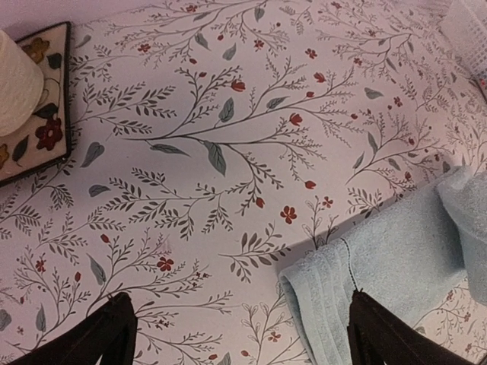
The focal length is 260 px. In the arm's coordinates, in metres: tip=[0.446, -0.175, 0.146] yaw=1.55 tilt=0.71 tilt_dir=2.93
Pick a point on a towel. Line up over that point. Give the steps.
Towel: at (401, 255)
Going straight down, the gripper lands at: (218, 272)
Gap right in the picture ≈ 0.211 m
Gap up in the picture ≈ 0.002 m
Picture right, in the arm's axes = (cos(yaw), sin(yaw)) = (cos(1.55), sin(1.55)) = (0.021, 1.000)
Picture up, in the arm's axes = (-sin(yaw), cos(yaw)) = (-1.000, 0.021)
Move = gap right × picture right + gap up × picture up = 0.211 × (0.021, 1.000) + 0.002 × (-1.000, 0.021) = (0.002, 0.211) m
Goal = tip + move = (0.446, -0.175) + (0.002, 0.211) = (0.448, 0.036) m
Distance to move = √(0.002² + 0.211²) = 0.211 m
Lined up before moving (within 0.02 m)? 0.211 ≥ 0.02, so no
